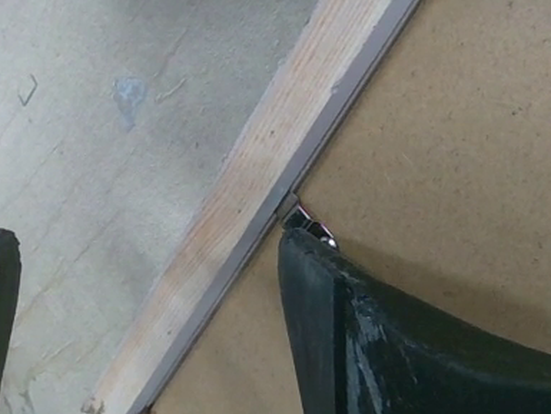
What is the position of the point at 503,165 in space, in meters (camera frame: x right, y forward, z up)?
(0.042, 0.129, 0.008)

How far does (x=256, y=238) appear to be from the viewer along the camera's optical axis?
0.160 meters

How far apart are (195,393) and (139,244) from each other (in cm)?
5.2

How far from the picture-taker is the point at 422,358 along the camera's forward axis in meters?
0.079

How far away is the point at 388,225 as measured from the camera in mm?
143

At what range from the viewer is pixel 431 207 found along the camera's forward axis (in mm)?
137

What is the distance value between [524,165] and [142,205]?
0.384 ft

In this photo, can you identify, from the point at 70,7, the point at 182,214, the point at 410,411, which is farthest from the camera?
the point at 70,7

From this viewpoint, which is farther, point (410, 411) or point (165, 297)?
point (165, 297)

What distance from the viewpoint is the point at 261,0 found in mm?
167

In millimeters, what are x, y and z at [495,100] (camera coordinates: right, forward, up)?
(41, 128, 21)

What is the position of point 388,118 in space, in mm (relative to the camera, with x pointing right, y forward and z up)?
(23, 140, 19)

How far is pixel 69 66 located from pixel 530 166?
15.8cm

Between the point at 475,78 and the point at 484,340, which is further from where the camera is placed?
the point at 475,78

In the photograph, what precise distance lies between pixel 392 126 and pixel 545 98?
2.9 centimetres

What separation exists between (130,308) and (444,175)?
119mm

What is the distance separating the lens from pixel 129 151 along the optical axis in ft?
0.663

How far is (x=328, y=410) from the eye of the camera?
116 mm

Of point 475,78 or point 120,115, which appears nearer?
point 475,78

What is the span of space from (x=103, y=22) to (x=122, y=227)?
0.232 feet

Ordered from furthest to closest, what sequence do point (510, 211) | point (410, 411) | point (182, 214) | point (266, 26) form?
point (182, 214) → point (266, 26) → point (510, 211) → point (410, 411)

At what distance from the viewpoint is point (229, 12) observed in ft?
0.571

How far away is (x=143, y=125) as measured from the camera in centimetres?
19.7
